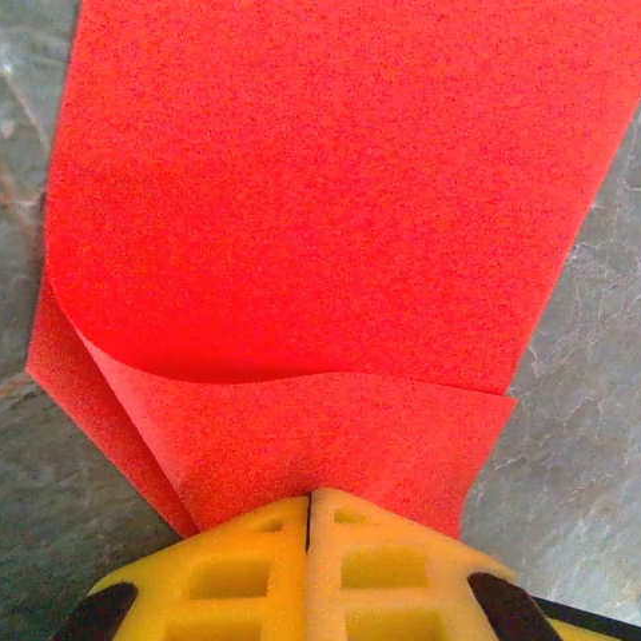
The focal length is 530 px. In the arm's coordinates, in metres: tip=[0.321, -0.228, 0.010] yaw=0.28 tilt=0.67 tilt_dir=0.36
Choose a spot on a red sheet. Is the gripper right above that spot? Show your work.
Red sheet: at (319, 203)
Going straight down, the gripper lands at: (316, 514)
Offset right in the picture ≈ 0.001 m
Offset up in the picture ≈ 0.056 m
Picture right, in the arm's axes = (cos(yaw), sin(yaw)) = (cos(0.28), sin(0.28)) = (0.961, 0.276)
Picture up, in the arm's axes = (-sin(yaw), cos(yaw)) = (-0.276, 0.961)
Move = offset right × picture right + offset up × picture up = 0.001 × (0.961, 0.276) + 0.056 × (-0.276, 0.961) = (-0.014, 0.054) m
Goal = tip + move = (0.321, -0.228) + (-0.014, 0.054) = (0.307, -0.174) m
Distance to move = √((-0.014)² + 0.054²) = 0.056 m
Lined up (within 0.02 m)? 0.056 ≥ 0.02, so no
